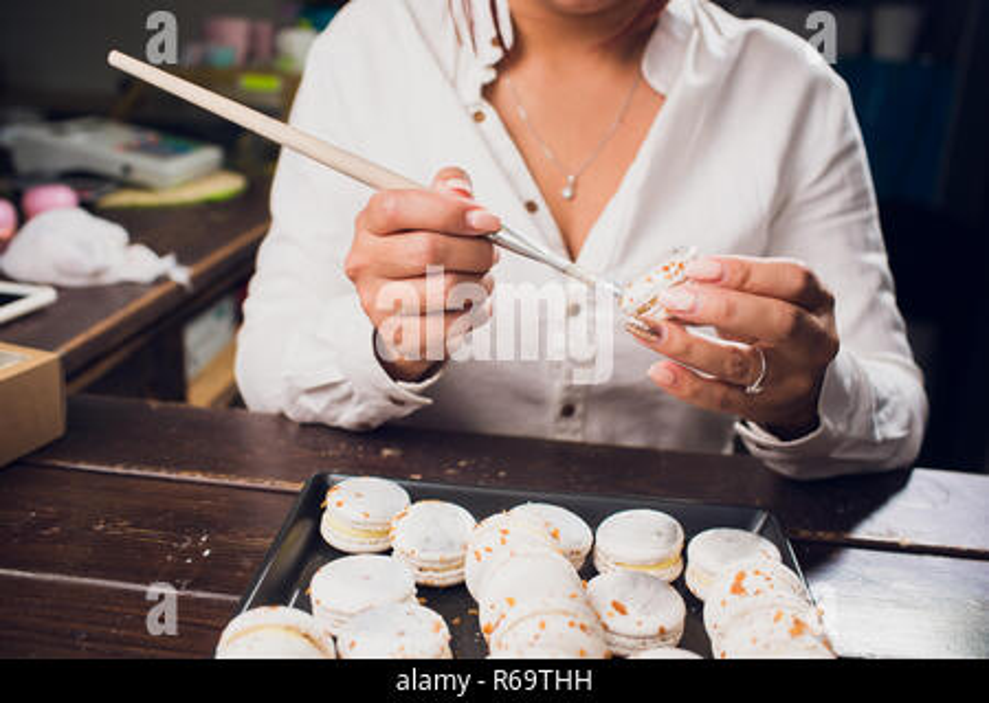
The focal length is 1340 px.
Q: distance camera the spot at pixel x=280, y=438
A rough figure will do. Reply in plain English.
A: The spot at pixel x=280, y=438 sits about 0.70 m away.
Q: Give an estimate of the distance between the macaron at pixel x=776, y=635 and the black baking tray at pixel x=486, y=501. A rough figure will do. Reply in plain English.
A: That's roughly 0.16 m.
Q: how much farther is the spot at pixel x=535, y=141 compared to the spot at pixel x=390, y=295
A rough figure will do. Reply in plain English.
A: Depth difference is 0.20 m.
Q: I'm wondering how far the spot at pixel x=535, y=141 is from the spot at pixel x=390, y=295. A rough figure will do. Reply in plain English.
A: Straight line: 0.24 m.
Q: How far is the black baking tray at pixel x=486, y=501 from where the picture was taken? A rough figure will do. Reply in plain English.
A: About 0.63 m.
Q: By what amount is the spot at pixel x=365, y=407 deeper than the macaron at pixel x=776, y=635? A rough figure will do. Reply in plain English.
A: The spot at pixel x=365, y=407 sits 0.17 m further back.
